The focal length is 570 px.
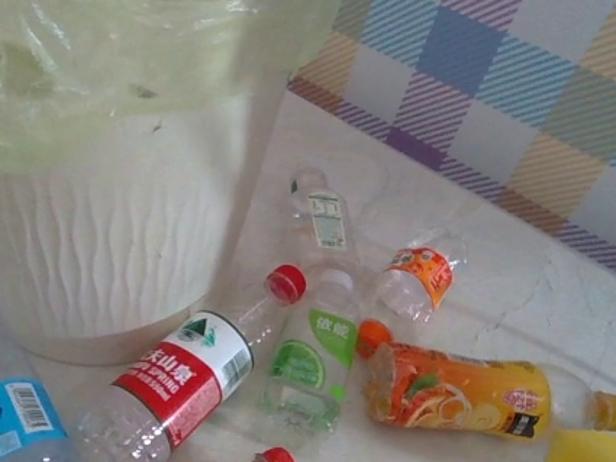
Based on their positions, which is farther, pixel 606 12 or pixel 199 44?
pixel 606 12

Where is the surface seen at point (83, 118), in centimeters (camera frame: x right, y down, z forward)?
(-10.7, -5.4, 26.2)

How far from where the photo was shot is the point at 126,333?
1.345ft

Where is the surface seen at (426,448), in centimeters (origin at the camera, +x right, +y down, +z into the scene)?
(9.3, 17.1, 45.1)

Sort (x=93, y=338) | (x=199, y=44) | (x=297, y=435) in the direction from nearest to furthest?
(x=199, y=44) → (x=93, y=338) → (x=297, y=435)

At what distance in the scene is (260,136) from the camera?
0.367m

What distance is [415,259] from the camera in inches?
20.79

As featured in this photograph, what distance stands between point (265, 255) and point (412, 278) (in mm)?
144

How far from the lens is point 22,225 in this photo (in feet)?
1.048

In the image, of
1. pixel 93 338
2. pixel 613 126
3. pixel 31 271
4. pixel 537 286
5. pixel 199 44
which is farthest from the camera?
pixel 613 126

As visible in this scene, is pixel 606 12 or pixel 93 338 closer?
pixel 93 338

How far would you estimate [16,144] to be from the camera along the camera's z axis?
25.2cm

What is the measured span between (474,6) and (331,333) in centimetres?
47.6

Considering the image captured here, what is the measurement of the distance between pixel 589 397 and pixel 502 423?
97 millimetres

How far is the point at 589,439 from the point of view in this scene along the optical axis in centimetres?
8.7

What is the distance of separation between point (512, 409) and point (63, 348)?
341mm

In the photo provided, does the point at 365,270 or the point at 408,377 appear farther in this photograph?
the point at 365,270

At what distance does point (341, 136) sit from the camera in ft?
2.497

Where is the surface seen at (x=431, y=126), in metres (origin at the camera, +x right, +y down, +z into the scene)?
(0.168, -0.143, 0.809)

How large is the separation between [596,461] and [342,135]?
69.9cm

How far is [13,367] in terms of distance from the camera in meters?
0.399

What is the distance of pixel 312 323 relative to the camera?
0.443 meters

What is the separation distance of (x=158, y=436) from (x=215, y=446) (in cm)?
7.0
